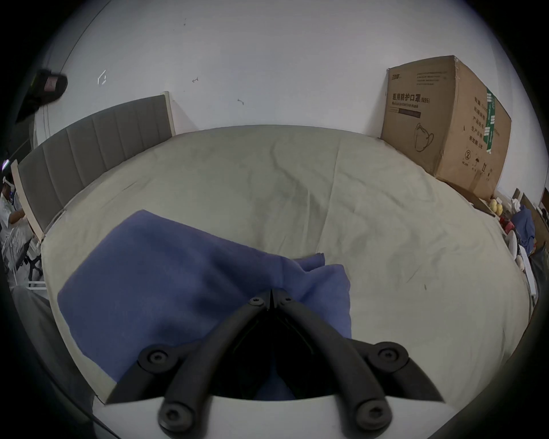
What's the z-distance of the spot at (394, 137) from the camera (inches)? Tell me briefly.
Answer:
Relative to the camera, the spot at (394, 137) sits at a depth of 25.8 in.
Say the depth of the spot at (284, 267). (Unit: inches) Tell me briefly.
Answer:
The spot at (284, 267) sits 5.1 in from the camera.
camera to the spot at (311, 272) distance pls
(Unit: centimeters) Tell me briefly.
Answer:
Along the camera's viewing axis, the spot at (311, 272) is 12.9 cm out.
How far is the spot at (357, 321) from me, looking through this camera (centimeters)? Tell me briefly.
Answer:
Looking through the camera, the spot at (357, 321) is about 10.8 cm away.
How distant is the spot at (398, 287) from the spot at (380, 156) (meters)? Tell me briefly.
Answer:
The estimated distance from the spot at (398, 287) to the spot at (380, 156) is 0.502 m.
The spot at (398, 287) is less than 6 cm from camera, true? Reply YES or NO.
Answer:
NO
